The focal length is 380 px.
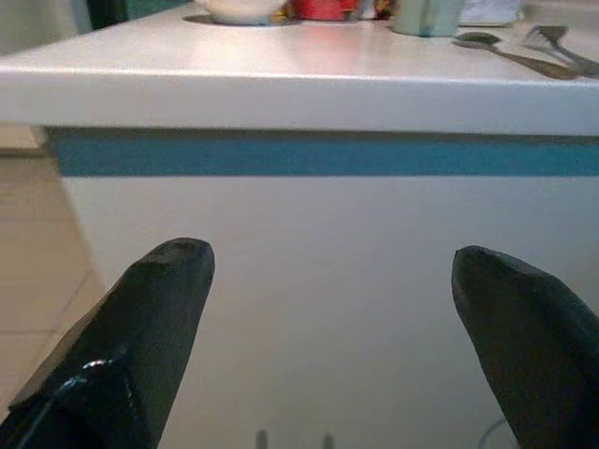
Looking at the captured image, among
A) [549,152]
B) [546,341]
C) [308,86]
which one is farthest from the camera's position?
[549,152]

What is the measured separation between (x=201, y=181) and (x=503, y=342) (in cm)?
25.9

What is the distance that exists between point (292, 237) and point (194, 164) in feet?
0.340

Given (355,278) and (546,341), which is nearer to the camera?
(546,341)

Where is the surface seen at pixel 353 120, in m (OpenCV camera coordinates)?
(0.035, -0.071, 0.263)

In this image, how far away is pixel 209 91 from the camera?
0.813ft

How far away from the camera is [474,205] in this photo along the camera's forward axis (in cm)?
32.8

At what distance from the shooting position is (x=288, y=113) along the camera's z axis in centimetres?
25.7

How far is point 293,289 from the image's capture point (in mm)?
372

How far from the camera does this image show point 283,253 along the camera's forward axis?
1.138ft

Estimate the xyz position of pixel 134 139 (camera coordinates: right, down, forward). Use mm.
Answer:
(-123, -61, 279)

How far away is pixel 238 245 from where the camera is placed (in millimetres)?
340

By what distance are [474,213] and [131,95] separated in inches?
11.16

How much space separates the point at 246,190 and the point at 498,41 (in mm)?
309

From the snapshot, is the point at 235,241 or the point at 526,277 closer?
the point at 526,277

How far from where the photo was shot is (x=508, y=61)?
1.075 feet

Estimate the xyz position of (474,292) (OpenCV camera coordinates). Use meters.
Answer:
(0.041, 0.017, 0.092)

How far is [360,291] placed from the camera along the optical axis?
37.9 centimetres

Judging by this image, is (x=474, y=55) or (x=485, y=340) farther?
(x=474, y=55)

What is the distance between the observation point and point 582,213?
0.338 meters

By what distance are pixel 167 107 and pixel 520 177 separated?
279mm

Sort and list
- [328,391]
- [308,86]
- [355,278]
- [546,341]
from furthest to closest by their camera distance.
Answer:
[328,391] > [355,278] > [308,86] > [546,341]

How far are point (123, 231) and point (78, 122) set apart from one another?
0.103 metres
